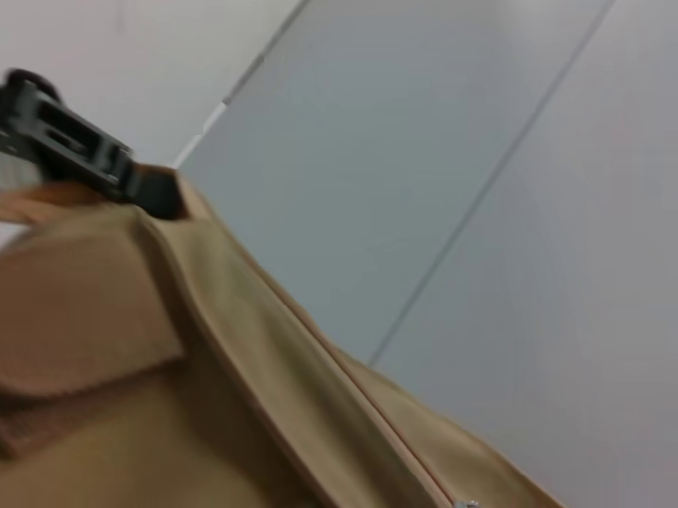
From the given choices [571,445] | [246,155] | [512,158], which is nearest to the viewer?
[571,445]

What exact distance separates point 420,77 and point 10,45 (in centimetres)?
44.5

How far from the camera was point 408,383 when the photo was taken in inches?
20.96

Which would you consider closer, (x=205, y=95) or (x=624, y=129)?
(x=624, y=129)

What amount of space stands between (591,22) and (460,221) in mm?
229

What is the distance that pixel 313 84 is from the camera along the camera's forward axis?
764 mm

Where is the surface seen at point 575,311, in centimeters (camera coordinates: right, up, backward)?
(18.1, -4.4, -49.4)

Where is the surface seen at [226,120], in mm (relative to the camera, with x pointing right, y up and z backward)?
(-142, 168, -814)

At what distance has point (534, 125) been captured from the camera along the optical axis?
0.590 metres

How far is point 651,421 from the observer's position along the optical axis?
434 mm

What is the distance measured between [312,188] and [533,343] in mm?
295

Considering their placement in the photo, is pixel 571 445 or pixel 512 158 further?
pixel 512 158

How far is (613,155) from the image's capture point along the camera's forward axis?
538 millimetres

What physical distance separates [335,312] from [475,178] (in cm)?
18.0

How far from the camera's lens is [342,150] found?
691 millimetres

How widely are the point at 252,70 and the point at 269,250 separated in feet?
0.957

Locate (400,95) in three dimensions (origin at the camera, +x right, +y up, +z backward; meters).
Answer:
(0.066, 0.170, -0.688)

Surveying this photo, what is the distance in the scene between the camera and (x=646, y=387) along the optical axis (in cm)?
44.6

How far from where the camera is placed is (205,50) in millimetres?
845

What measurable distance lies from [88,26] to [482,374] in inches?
23.16

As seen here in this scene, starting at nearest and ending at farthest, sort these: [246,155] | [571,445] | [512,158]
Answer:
[571,445]
[512,158]
[246,155]

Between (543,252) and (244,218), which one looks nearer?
(543,252)

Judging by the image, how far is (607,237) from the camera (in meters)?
0.509
